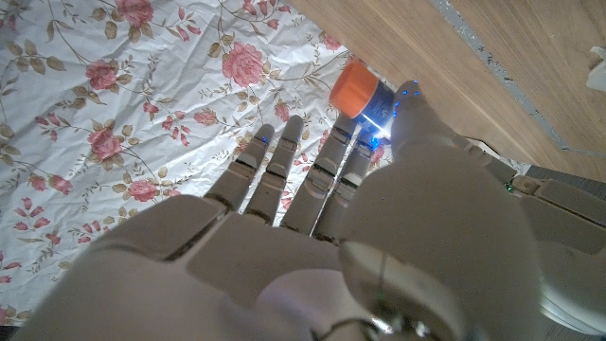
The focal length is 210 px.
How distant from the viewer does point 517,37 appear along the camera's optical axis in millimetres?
254

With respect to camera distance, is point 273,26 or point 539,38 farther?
point 273,26

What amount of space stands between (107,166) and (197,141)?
17.2 cm

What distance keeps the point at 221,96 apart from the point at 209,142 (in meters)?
0.095

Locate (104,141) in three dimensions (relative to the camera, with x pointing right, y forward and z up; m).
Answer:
(-0.389, 0.408, 0.064)

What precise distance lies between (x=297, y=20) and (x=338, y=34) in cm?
9.0

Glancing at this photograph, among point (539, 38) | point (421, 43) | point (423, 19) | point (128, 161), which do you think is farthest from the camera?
point (128, 161)

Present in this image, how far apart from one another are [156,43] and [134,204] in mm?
300

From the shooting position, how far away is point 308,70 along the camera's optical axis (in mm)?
486

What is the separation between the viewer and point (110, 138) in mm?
408

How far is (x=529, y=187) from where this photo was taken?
18.0 centimetres

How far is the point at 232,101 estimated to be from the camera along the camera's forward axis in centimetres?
45.6

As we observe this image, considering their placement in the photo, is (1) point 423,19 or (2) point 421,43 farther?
(2) point 421,43

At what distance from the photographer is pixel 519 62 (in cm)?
29.0

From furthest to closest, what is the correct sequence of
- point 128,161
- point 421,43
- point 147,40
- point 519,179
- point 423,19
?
point 128,161, point 147,40, point 421,43, point 423,19, point 519,179

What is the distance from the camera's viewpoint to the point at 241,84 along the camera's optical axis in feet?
1.481

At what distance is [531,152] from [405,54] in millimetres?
465

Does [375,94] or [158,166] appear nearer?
[375,94]

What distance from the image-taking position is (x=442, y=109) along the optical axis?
0.563 m

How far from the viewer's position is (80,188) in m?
0.420

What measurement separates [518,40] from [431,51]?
11.7 cm

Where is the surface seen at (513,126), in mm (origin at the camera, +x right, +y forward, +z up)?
(459, 470, 105)

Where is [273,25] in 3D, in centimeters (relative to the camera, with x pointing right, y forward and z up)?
(-6.9, 43.4, 28.9)
